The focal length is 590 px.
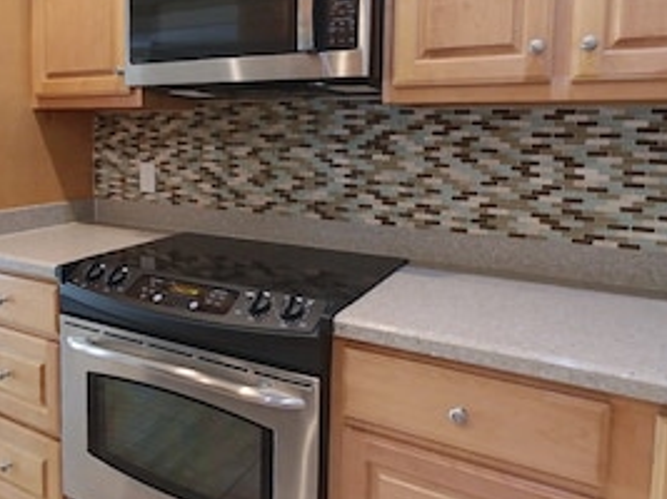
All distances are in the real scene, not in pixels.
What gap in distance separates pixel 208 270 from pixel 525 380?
0.79 metres

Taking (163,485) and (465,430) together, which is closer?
(465,430)

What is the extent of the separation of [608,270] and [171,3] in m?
1.35

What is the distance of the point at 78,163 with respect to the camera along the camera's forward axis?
85.7 inches

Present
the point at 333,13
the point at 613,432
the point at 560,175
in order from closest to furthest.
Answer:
the point at 613,432
the point at 333,13
the point at 560,175

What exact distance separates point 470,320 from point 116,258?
948mm

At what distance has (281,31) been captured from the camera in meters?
1.43

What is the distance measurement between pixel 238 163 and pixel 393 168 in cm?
55

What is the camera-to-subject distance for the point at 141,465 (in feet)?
5.10

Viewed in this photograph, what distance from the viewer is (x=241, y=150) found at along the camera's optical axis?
199 centimetres

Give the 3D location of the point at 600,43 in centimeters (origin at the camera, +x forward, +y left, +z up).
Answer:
(128, -53, 43)

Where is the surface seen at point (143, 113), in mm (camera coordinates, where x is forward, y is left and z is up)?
(2123, 735, 522)

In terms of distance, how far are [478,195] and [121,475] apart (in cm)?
123

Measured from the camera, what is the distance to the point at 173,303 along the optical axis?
1.41 meters

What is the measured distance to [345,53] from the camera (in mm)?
1380

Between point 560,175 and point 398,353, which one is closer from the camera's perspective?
point 398,353

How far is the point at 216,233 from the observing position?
208cm

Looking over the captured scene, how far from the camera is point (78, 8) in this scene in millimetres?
1747

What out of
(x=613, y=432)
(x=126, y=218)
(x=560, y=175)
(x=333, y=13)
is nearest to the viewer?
(x=613, y=432)

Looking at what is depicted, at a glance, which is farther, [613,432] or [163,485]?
[163,485]

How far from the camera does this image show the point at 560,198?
165 centimetres

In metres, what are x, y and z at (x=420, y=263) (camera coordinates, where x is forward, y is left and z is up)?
(1.80, -0.23, -0.03)

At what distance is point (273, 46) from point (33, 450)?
1.38m
